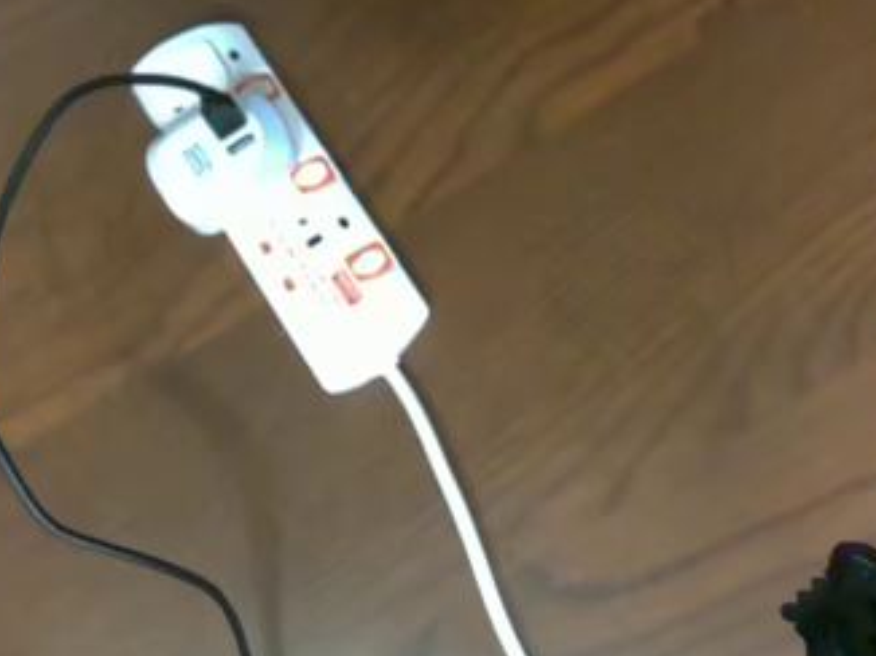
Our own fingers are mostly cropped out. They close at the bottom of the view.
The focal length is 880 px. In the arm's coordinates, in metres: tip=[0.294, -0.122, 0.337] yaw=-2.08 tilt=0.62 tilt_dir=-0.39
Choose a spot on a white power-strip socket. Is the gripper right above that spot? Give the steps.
White power-strip socket: at (313, 248)
Where the gripper would land: (410, 531)
Error right in the picture ≈ -0.046 m
Error up in the picture ≈ 0.138 m
Picture right, in the arm's axes = (cos(yaw), sin(yaw)) = (cos(-2.08), sin(-2.08)) = (-0.487, -0.873)
Picture up, in the arm's axes = (-sin(yaw), cos(yaw)) = (0.873, -0.487)
Move = error right × picture right + error up × picture up = -0.046 × (-0.487, -0.873) + 0.138 × (0.873, -0.487) = (0.143, -0.027) m
Goal = tip + move = (0.294, -0.122) + (0.143, -0.027) = (0.437, -0.149) m
Length of the move = √(0.143² + (-0.027)²) = 0.146 m
Lined up (within 0.02 m)? 0.146 ≥ 0.02, so no
